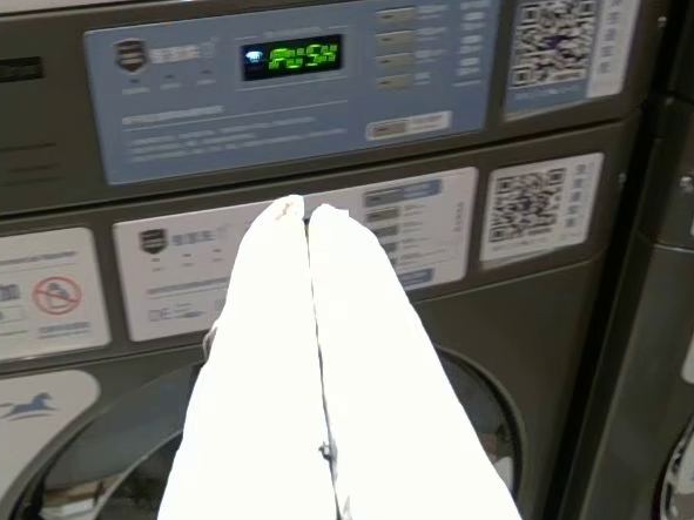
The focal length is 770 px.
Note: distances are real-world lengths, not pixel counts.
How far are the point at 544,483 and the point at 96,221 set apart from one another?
0.61 m

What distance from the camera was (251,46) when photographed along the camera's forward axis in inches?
19.55

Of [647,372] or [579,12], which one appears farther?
[647,372]

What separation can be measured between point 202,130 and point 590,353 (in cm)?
52.6

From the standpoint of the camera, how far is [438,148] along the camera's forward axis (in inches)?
23.29

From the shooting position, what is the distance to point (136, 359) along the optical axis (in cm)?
59.0

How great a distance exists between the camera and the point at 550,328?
2.476 ft

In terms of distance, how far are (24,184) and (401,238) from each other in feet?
0.95

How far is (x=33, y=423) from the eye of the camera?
0.59 metres

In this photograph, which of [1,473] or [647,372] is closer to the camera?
[1,473]

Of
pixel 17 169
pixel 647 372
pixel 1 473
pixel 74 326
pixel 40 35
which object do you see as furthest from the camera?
pixel 647 372

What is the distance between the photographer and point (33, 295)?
534mm

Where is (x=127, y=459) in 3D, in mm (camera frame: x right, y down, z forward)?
(-193, 175, 652)

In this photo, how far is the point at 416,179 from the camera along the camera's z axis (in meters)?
0.60

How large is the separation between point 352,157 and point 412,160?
4.9 centimetres

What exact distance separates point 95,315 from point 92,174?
0.379 feet

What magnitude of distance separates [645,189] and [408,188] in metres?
0.27

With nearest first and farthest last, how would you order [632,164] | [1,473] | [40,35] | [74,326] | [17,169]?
1. [40,35]
2. [17,169]
3. [74,326]
4. [1,473]
5. [632,164]

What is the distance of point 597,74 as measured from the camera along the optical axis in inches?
24.44

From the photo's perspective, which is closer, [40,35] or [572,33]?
[40,35]

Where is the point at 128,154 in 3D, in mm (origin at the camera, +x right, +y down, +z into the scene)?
(-147, -71, 502)

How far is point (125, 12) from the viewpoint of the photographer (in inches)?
17.97

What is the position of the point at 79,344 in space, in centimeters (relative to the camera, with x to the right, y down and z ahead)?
(-20.6, 6.5, 56.7)
